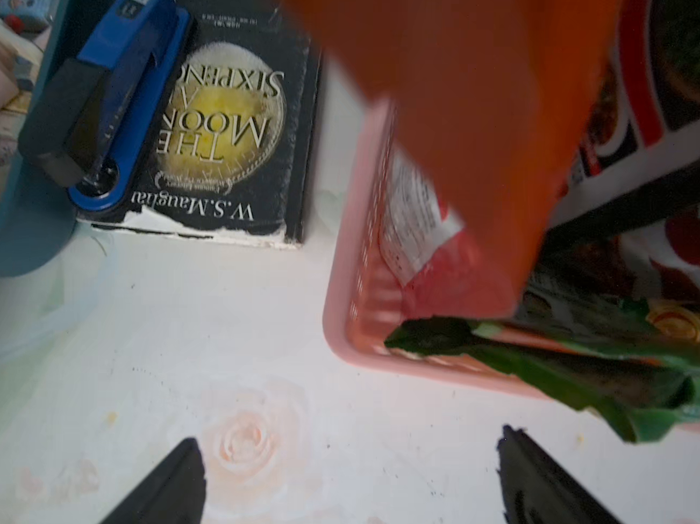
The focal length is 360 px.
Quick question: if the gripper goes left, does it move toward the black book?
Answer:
Yes
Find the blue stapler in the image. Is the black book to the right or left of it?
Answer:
Right
